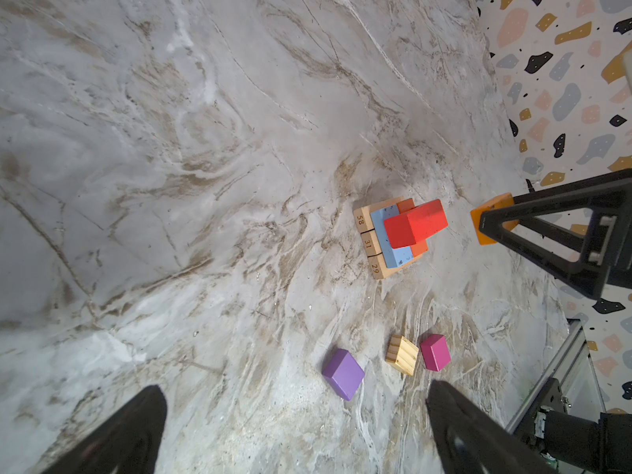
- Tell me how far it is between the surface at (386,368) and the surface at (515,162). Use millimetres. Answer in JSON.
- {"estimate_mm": 522}
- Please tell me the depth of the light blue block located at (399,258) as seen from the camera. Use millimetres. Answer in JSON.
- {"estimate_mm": 292}
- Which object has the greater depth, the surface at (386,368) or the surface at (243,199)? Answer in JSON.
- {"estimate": "surface at (386,368)"}
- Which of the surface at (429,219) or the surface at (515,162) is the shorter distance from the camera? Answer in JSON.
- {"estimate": "surface at (429,219)"}
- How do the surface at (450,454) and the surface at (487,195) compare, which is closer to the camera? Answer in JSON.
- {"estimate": "surface at (450,454)"}
